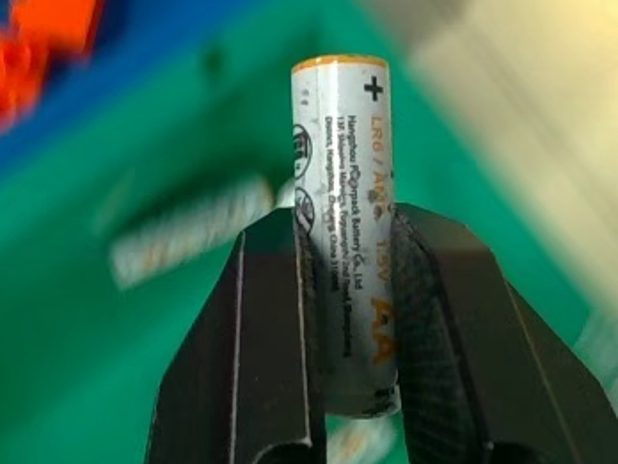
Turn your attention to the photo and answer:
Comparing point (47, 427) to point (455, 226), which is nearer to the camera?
point (455, 226)

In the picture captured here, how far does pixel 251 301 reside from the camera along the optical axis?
73 millimetres

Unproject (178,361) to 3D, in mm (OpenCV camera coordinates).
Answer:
(-13, 12, 68)

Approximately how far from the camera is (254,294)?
73 mm

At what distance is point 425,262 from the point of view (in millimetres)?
79

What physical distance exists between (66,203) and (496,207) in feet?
0.296

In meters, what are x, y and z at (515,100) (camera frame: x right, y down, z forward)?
(0.066, -0.043, 0.230)

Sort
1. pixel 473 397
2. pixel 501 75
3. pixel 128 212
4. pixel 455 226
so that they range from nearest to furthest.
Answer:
1. pixel 473 397
2. pixel 455 226
3. pixel 128 212
4. pixel 501 75

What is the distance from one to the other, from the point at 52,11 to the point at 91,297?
0.078m

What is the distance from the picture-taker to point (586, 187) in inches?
9.17

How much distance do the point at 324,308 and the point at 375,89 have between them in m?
0.029

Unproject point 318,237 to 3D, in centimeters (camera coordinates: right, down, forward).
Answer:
(0.1, 0.1, 9.0)

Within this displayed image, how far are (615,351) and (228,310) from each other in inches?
4.06

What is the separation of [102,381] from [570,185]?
155mm

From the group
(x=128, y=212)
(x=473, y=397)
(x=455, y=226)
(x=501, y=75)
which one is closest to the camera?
(x=473, y=397)

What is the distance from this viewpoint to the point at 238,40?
0.145 meters

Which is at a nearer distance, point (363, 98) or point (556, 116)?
point (363, 98)

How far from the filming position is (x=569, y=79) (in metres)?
0.237

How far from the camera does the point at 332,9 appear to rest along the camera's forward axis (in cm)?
15.4

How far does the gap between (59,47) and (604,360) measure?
0.497ft

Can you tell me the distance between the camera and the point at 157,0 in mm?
199

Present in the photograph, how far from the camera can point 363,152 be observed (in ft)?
0.295

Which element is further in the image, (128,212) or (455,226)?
(128,212)
